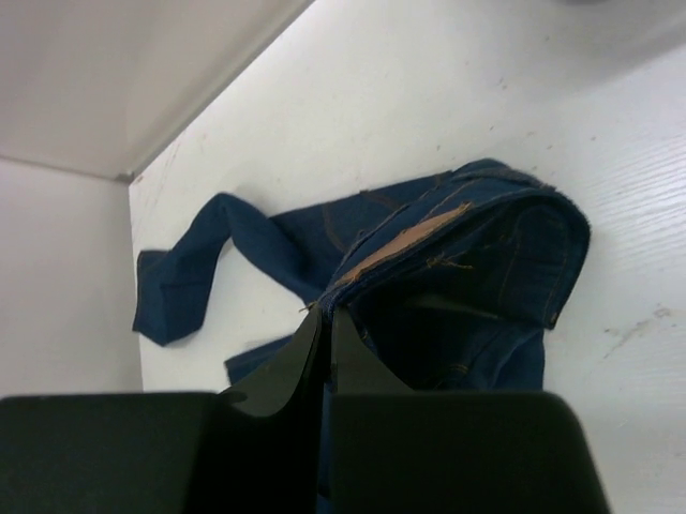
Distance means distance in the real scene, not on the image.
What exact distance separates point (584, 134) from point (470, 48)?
0.138 m

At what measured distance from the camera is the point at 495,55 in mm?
369

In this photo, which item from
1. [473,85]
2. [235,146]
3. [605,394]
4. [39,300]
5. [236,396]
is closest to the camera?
[236,396]

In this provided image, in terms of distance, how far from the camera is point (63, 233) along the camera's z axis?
2.751ft

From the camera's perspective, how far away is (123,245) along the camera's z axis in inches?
36.43

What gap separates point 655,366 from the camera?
0.920ft

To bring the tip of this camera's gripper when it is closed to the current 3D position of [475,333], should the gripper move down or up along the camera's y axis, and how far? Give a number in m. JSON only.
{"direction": "down", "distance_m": 0.034}

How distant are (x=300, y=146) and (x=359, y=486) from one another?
0.530 metres

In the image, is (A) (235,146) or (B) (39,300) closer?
(A) (235,146)

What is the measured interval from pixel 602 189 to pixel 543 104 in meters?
0.085

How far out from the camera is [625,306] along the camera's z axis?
11.58 inches

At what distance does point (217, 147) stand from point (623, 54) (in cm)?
54.0

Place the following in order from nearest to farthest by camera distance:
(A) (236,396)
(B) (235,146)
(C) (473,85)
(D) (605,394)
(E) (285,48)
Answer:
1. (A) (236,396)
2. (D) (605,394)
3. (C) (473,85)
4. (E) (285,48)
5. (B) (235,146)

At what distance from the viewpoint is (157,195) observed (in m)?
0.794

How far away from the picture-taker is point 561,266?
1.018 feet

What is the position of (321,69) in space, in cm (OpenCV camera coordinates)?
(-2.9, -23.6, 51.6)

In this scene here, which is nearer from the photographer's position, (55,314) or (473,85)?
(473,85)

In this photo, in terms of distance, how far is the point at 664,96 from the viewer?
0.287 m

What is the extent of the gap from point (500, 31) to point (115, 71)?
1.817 ft

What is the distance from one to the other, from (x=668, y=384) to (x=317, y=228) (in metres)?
0.349

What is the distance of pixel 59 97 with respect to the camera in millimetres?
665

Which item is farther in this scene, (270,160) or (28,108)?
(28,108)

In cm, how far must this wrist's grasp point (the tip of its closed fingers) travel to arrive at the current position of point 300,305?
36.9

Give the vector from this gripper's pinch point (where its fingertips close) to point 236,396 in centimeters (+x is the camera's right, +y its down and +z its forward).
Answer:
(-1.3, 0.4, -7.8)

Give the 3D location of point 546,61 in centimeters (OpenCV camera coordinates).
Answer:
(16.4, -16.2, 34.0)

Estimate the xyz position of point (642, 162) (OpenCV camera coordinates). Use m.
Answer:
(0.209, -0.069, 0.292)

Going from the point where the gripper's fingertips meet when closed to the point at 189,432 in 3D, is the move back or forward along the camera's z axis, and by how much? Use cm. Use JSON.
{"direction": "back", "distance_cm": 11.7}
